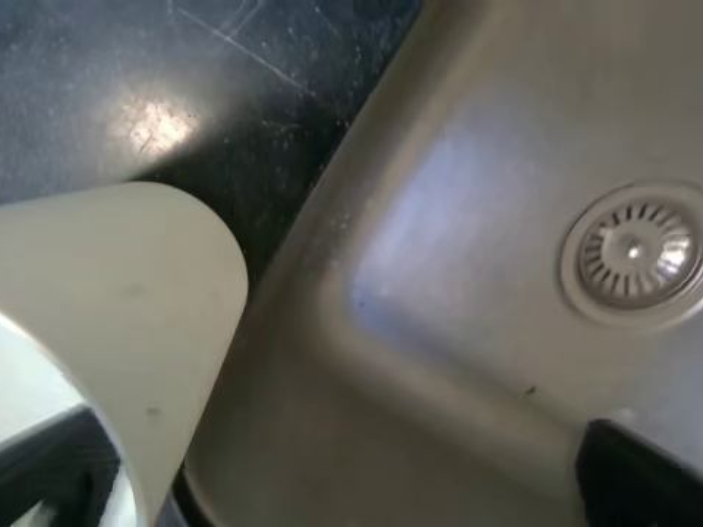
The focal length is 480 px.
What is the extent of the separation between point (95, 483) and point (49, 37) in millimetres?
120

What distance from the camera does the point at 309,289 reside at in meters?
0.158

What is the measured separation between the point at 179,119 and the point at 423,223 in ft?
0.257

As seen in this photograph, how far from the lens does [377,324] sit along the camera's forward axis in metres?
0.162

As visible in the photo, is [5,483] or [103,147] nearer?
[5,483]

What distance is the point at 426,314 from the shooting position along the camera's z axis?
0.521 feet

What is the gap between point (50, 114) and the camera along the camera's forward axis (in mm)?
141

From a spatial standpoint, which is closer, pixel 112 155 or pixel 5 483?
pixel 5 483

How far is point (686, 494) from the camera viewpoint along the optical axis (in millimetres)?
68

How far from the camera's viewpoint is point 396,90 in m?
0.132

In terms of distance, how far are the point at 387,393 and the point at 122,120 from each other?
0.123m

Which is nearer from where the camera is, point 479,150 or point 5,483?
point 5,483

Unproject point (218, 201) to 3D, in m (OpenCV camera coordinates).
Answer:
(-0.040, -0.019, 0.146)

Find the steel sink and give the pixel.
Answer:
[500,365]

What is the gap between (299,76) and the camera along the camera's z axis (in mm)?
132

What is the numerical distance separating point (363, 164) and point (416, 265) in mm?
36

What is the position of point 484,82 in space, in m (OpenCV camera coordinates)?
(0.036, -0.050, 0.132)

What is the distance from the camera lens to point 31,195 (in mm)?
151
